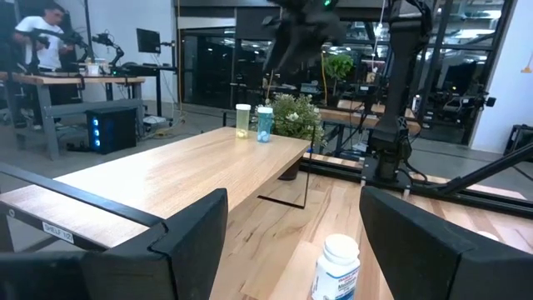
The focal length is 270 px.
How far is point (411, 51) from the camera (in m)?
0.599
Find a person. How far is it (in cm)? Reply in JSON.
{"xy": [35, 23], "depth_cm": 266.4}
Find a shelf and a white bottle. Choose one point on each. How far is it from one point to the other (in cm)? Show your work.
Shelf: at (184, 170), depth: about 33.9 cm
White bottle: at (338, 267), depth: about 31.2 cm
Offset in the image plane: about 21.7 cm
Depth offset = 33.9 - 31.2 = 2.7 cm
Straight-line distance = sqrt(offset in the image plane^2 + depth offset^2) = sqrt(21.7^2 + 2.7^2) = 21.9 cm
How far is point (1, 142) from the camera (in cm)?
292.9
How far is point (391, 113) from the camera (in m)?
0.660
